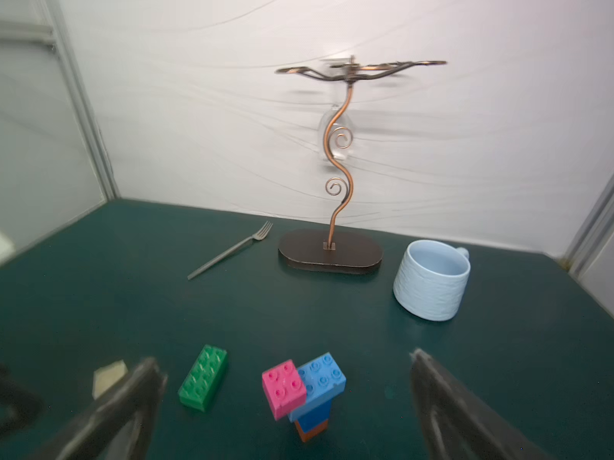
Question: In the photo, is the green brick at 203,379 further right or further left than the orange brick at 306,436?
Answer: left

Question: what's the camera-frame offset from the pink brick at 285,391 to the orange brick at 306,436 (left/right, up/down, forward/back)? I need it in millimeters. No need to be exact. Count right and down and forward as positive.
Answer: [23, 74, 47]

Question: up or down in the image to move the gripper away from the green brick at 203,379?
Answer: up

